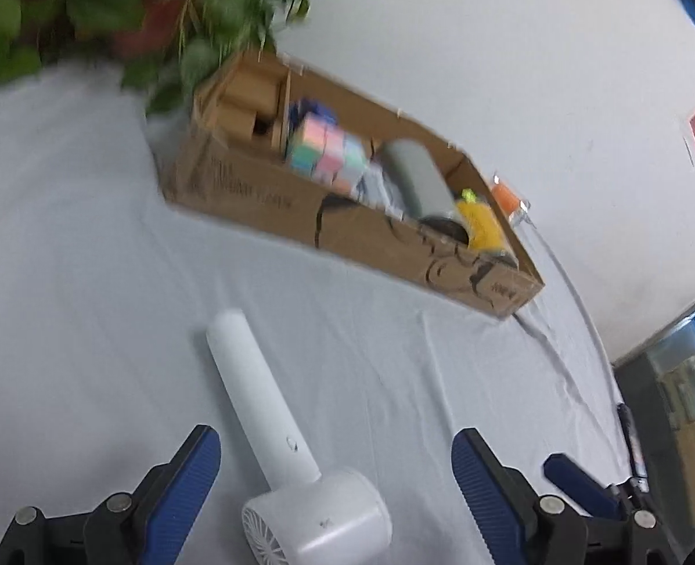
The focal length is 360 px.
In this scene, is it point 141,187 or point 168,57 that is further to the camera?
point 168,57

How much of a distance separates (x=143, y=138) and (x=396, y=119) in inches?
16.23

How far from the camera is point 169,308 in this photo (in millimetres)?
223

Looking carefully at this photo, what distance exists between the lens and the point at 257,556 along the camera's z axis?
0.462 feet

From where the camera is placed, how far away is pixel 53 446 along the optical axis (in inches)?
4.95

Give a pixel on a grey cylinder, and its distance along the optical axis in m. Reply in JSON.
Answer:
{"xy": [418, 177], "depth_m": 0.408}

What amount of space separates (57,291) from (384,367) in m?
0.258

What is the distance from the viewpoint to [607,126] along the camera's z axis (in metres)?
0.705

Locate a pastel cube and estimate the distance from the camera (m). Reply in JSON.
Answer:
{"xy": [328, 161], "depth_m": 0.284}

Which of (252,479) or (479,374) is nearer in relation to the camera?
(252,479)

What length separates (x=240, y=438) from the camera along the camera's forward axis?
0.189m

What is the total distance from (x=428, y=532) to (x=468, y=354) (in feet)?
0.665

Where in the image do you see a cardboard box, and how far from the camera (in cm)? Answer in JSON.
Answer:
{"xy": [276, 201], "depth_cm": 28.0}

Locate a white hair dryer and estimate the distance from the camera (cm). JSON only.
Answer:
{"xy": [299, 477], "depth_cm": 15.4}

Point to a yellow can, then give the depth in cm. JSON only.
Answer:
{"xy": [482, 224], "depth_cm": 40.3}

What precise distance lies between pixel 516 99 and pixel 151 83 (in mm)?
718

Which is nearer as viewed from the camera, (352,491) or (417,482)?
(352,491)

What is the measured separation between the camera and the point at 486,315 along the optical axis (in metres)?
0.438

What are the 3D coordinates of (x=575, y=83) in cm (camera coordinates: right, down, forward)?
(53.6, -49.4, 62.8)

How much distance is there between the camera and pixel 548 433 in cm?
35.4

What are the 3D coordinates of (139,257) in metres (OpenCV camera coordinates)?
(-0.154, -0.023, 0.235)

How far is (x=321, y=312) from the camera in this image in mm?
294
